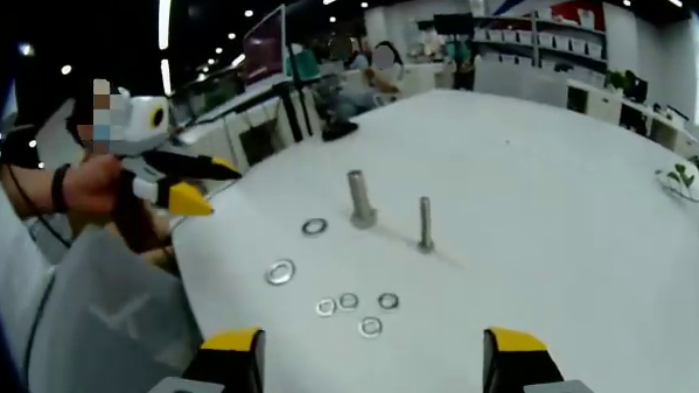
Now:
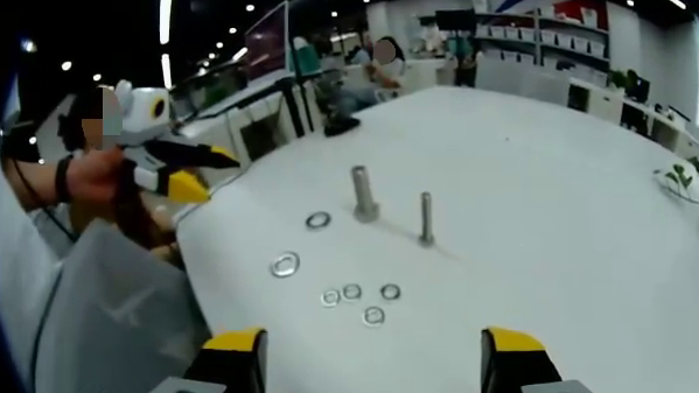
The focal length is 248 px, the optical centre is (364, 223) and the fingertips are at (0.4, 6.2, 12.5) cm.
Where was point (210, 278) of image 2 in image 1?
[206, 284]
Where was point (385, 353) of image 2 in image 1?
[382, 363]
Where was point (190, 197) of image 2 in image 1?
[192, 210]
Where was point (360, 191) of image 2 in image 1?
[356, 196]
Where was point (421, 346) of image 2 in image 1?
[419, 356]
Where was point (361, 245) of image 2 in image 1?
[358, 252]
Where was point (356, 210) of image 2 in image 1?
[353, 216]
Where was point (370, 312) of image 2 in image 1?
[367, 322]
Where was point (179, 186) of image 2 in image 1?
[179, 197]
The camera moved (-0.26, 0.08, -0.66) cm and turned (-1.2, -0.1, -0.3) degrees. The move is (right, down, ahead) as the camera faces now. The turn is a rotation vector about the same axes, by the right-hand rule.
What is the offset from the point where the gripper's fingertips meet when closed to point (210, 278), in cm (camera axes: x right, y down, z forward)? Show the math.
In image 1: (206, 284)
Lens distortion: too large to triangulate
Estimated depth: about 27.3 cm
Right of the camera: about -20.1 cm
Down from the camera: about 7.1 cm
From the fingertips = (right, down, depth) - fingertips = (-20.1, 7.1, 27.3) - (0.4, 6.2, 12.5) = (-20.5, 0.9, 14.8) cm
Would the fingertips close on that exact spot? no
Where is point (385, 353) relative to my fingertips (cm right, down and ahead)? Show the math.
In image 1: (382, 363)
Lens distortion: too large to triangulate
Estimated depth: about 17.6 cm
Right of the camera: about 1.6 cm
Down from the camera: about 10.3 cm
From the fingertips = (right, down, depth) - fingertips = (1.6, 10.3, 17.6) - (0.4, 6.2, 12.5) = (1.2, 4.1, 5.1) cm
Would the fingertips close on that exact spot? no
